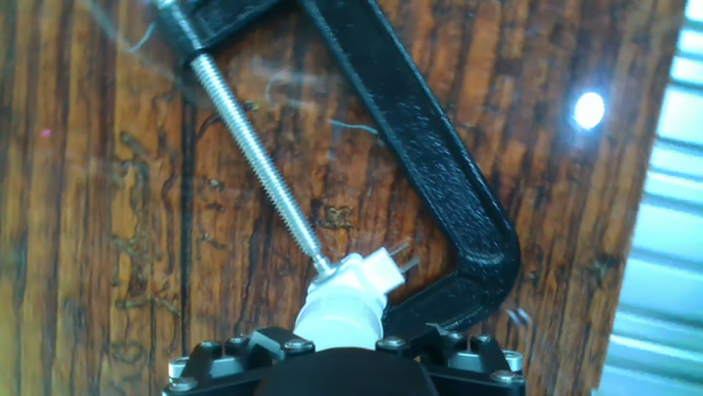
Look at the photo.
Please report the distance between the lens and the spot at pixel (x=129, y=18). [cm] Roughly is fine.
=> 36 cm.
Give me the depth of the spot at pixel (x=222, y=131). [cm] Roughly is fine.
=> 36 cm.
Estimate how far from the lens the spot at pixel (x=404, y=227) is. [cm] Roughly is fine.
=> 36 cm.
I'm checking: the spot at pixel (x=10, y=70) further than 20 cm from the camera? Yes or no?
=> Yes.
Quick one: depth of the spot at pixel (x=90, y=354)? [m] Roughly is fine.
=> 0.39 m.
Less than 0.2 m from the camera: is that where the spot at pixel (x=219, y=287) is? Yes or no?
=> No.
